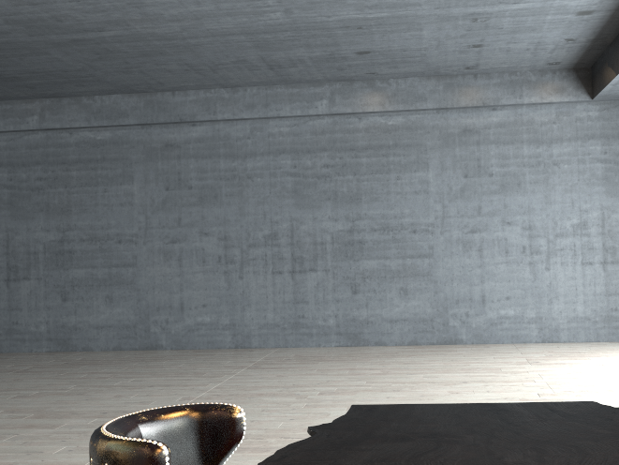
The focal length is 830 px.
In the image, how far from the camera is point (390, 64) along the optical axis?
40.7 ft

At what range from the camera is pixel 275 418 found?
7.72 meters

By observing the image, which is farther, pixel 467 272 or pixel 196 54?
pixel 467 272

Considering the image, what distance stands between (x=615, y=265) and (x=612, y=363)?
111 inches

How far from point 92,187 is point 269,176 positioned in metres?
3.09

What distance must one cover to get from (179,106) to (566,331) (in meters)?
7.31

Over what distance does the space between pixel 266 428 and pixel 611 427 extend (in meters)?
5.01

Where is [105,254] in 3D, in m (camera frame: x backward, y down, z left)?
(-14.27, 0.37, 3.48)

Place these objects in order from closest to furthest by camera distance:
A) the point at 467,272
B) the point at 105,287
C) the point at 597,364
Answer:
the point at 597,364
the point at 467,272
the point at 105,287

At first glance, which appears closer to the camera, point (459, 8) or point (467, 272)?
point (459, 8)

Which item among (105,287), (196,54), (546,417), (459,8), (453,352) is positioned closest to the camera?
(546,417)

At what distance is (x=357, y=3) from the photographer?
9375 millimetres

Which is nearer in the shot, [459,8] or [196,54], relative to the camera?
[459,8]

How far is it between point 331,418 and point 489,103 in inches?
285

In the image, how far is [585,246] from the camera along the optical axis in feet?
42.9

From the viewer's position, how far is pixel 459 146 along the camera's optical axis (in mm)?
13405

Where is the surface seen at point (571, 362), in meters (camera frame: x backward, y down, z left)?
(-10.80, 1.70, -3.44)

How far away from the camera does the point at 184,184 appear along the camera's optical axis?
46.2 feet

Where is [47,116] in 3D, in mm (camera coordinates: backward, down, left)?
(-14311, -1977, 4477)

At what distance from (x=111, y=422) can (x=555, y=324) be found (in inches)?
471

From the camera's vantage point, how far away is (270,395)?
29.7 ft

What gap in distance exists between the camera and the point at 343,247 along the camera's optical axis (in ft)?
44.8

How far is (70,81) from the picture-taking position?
1302 centimetres
